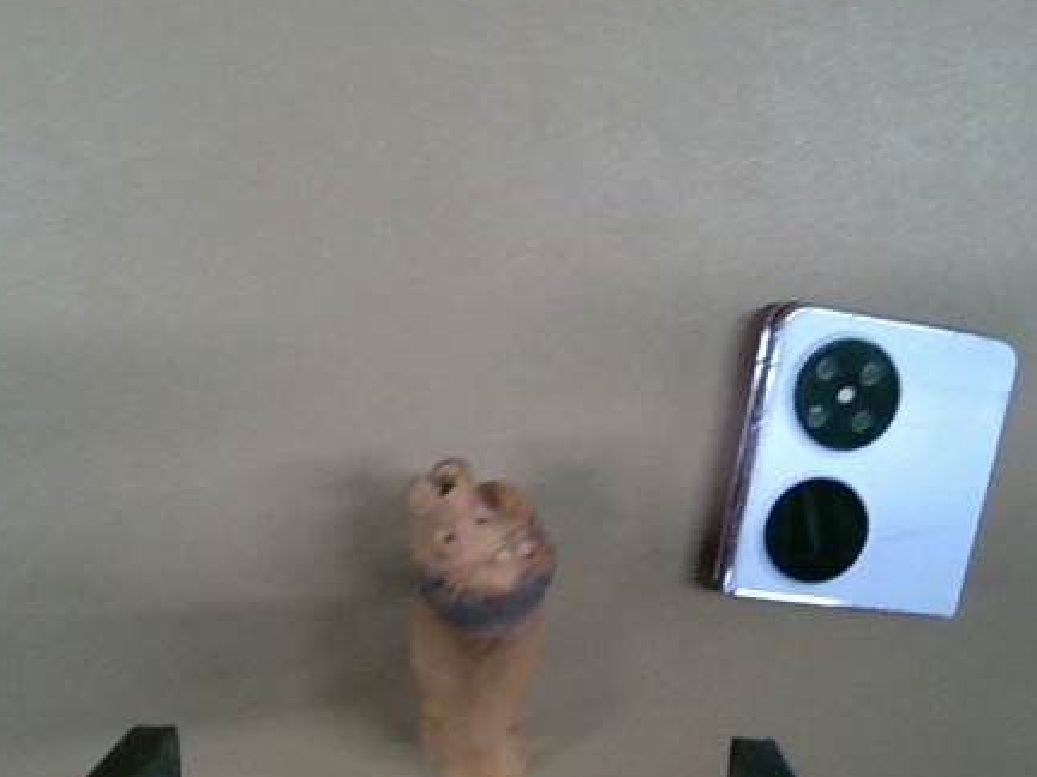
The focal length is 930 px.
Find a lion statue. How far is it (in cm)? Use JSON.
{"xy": [476, 648], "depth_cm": 21.0}
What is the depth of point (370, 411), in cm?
25.6
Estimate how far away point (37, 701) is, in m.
0.261
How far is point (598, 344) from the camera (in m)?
0.260
